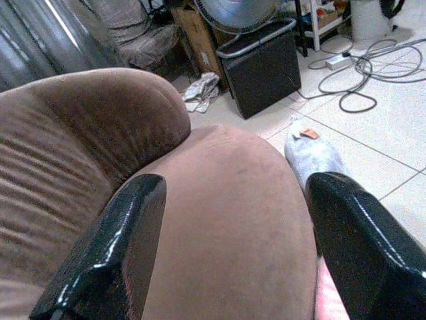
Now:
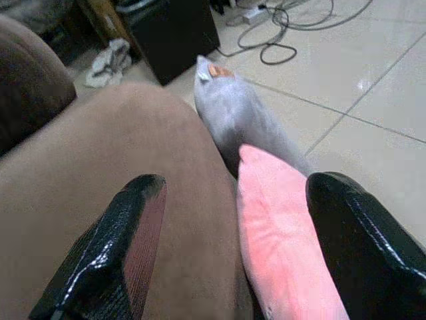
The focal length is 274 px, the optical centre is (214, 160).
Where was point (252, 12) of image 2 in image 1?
[336, 59]
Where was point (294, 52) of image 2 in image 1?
[374, 103]
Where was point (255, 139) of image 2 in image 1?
hidden
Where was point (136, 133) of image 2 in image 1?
[246, 175]
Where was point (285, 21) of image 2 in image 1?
[368, 70]
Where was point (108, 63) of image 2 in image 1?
[200, 92]
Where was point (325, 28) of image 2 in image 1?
[410, 82]
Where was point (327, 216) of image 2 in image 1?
on the gripper
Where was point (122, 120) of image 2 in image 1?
[234, 162]
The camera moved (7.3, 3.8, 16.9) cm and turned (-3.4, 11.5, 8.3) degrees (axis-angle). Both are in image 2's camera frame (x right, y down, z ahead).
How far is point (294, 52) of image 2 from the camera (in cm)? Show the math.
Same point in image 1: (374, 103)
Lens distortion: small
Corrected for the turn = (374, 103) rotated by (3.4, -11.5, -8.3) degrees = (299, 74)
Shift in y = 74 - 52 = 22 px
Pixels from centre = 74 - 160 = -86 px
Depth = (focal length * move down - pixels from centre * move ahead) / shift = (274 * 3.8 - (-86) * 16.9) / 22 = (1041.2 - (-1453.4)) / 22 = 2494.6 / 22 = 113.4 cm
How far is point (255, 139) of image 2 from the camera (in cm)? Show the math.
Same point in image 1: hidden, so can't triangulate
Estimated depth ≈ 46.0 cm
